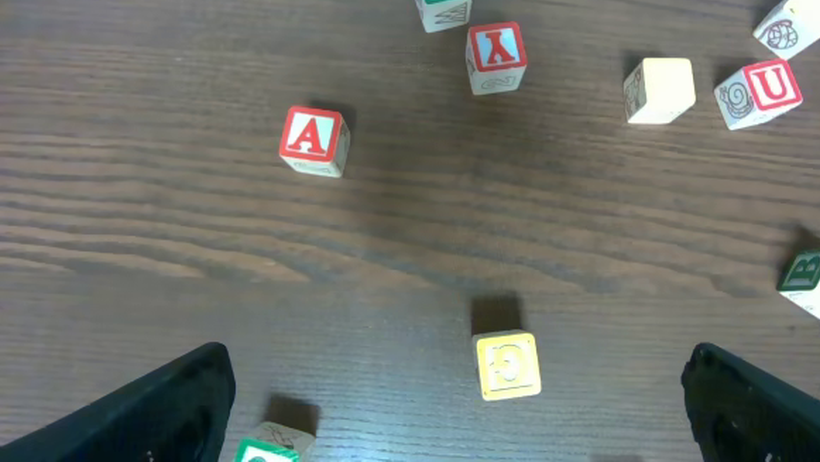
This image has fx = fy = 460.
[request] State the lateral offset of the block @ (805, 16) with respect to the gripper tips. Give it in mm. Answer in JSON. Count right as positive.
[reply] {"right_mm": 218}
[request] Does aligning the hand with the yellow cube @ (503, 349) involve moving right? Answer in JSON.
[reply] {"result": true}
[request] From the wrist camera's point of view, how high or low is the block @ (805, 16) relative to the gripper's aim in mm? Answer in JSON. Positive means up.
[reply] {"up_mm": 55}
